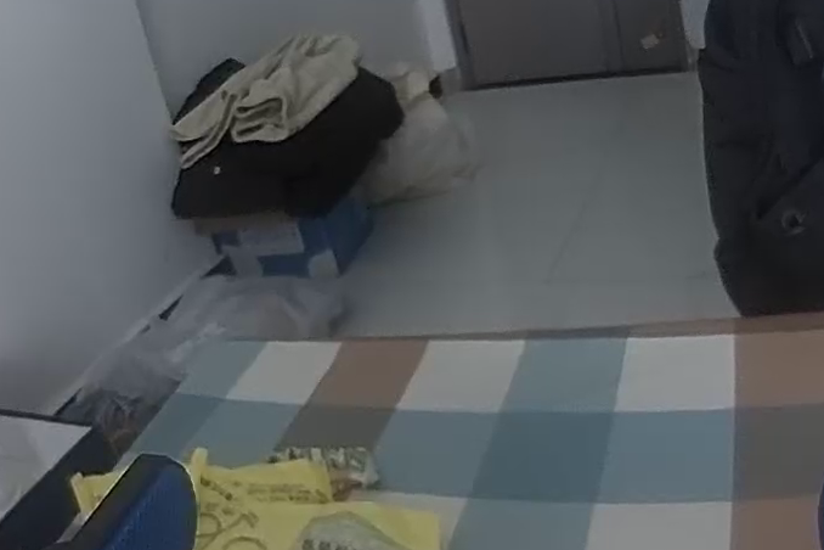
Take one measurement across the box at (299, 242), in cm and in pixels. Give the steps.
True size ≈ 34.4 cm
Endpoints: (222, 257), (371, 230)
Apparent size = √((371 - 222)² + (257 - 230)²) = 151 px
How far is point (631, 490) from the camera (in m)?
0.332
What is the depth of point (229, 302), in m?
1.270
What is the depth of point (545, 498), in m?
0.339
